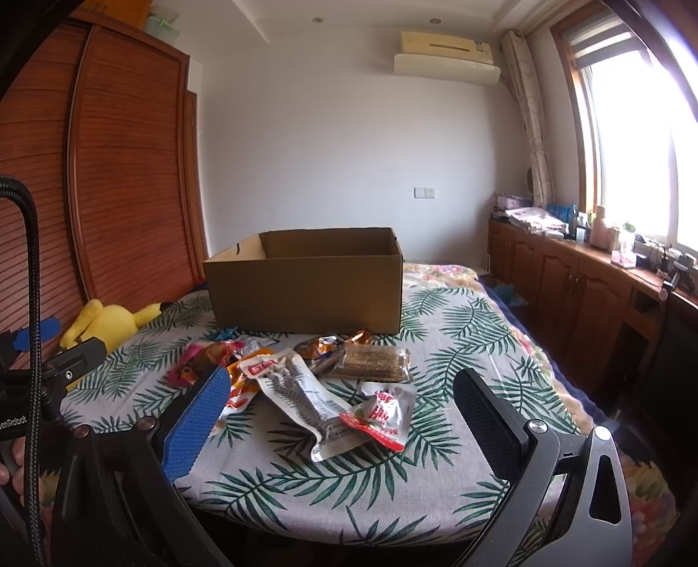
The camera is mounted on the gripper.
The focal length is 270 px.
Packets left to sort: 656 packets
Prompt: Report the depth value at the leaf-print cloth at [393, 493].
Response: Its depth is about 16.4 centimetres.

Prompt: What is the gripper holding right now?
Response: The gripper is not holding anything; its jaws are open and empty.

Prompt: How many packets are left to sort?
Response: There are 656 packets left to sort.

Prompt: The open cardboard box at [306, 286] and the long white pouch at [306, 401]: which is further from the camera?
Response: My answer is the open cardboard box.

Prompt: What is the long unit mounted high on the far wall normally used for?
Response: Cooling or heating the room

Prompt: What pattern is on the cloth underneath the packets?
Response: It has green palm-like leaves printed on a pale background.

